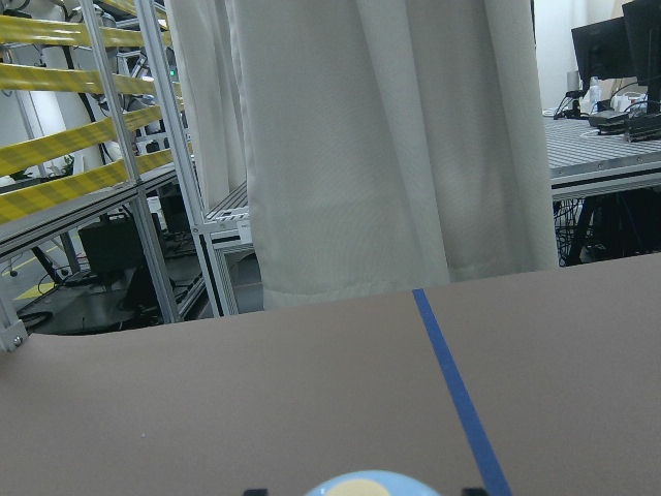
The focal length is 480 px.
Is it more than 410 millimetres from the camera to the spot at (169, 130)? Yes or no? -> Yes
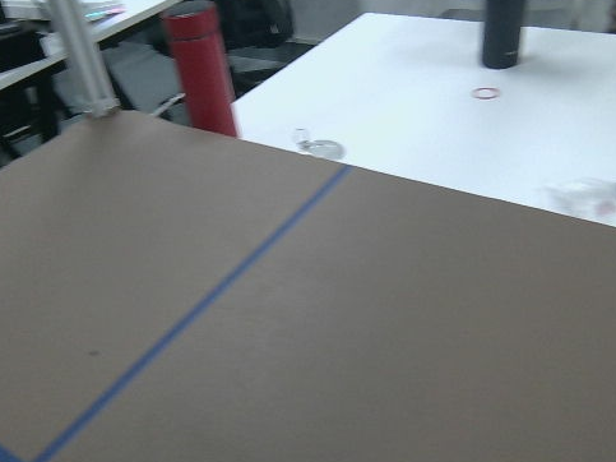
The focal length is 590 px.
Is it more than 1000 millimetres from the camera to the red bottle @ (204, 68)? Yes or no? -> No
